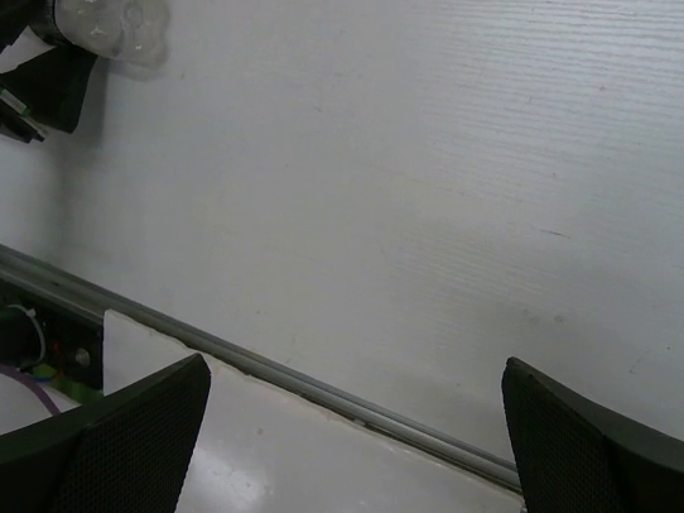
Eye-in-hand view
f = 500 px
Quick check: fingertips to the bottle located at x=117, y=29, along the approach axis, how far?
approximately 33.1 centimeters
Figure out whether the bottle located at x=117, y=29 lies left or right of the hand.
left
